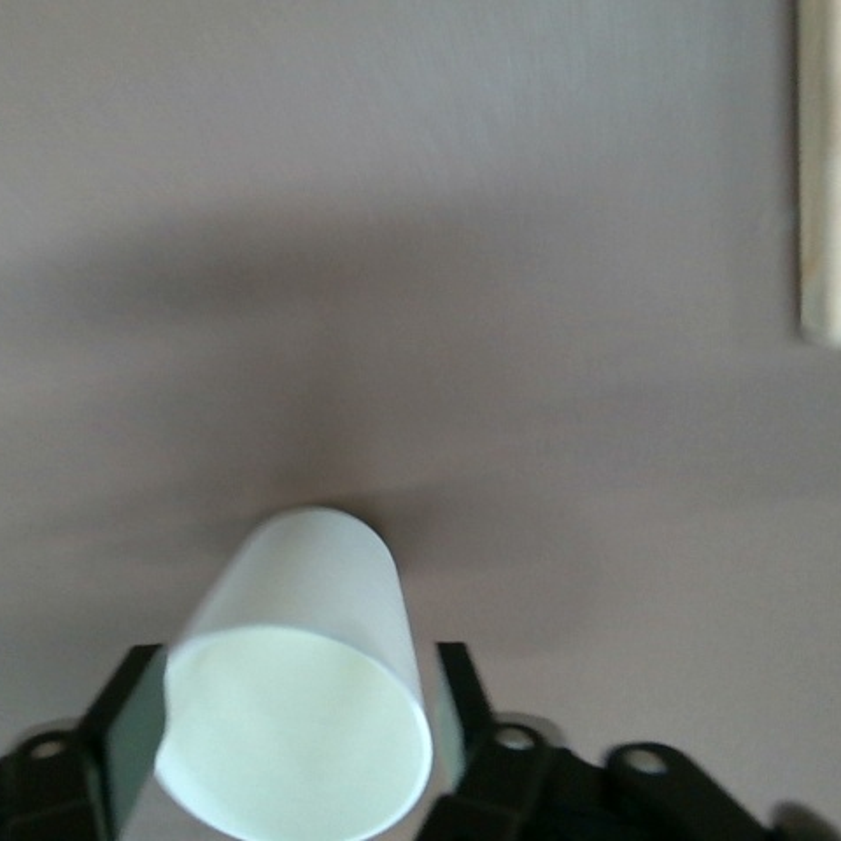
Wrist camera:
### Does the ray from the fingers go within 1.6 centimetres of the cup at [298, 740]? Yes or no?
No.

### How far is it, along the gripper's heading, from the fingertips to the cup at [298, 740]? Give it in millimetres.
25 millimetres.

